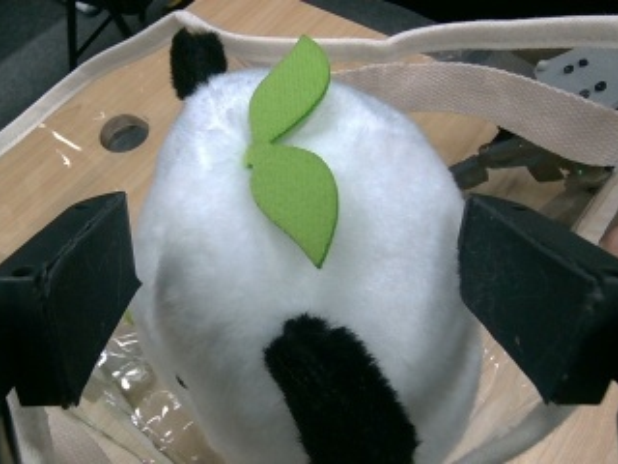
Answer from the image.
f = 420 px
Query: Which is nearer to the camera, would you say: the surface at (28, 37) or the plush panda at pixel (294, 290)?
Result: The plush panda at pixel (294, 290)
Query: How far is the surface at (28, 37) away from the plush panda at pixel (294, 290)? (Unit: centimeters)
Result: Around 187.9 centimeters
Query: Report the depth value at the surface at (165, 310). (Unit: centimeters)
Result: Around 9.3 centimeters
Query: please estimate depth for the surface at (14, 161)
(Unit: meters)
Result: Around 0.369 meters
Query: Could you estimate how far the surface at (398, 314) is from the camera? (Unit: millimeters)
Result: Around 92 millimeters
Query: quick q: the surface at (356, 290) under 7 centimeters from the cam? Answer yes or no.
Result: No
